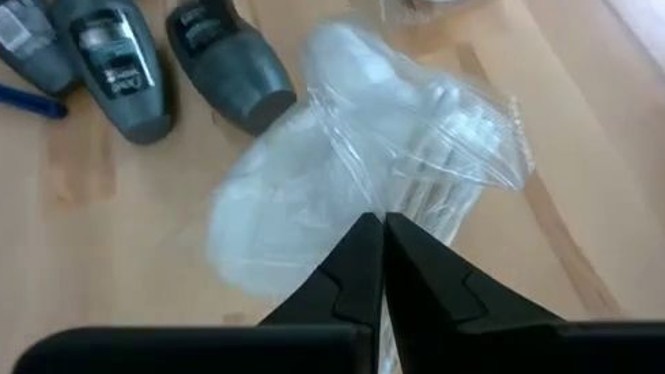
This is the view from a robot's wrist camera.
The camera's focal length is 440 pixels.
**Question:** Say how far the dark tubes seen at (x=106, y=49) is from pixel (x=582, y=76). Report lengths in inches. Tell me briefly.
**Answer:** Measured point to point, the dark tubes seen at (x=106, y=49) and pixel (x=582, y=76) are 11in apart.

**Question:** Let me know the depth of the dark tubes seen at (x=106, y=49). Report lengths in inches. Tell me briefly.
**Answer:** The dark tubes seen at (x=106, y=49) appears at a camera distance of 9in.

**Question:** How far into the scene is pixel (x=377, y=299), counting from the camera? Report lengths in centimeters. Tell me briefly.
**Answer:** The distance between the lens and pixel (x=377, y=299) is 7cm.

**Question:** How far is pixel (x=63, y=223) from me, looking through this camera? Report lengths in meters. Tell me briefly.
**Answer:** Pixel (x=63, y=223) appears at a camera distance of 0.24m.

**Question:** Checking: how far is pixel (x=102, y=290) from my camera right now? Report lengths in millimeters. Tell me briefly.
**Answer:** From where the picture was taken, pixel (x=102, y=290) is about 228mm away.

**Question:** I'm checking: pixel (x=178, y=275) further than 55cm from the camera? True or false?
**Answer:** false

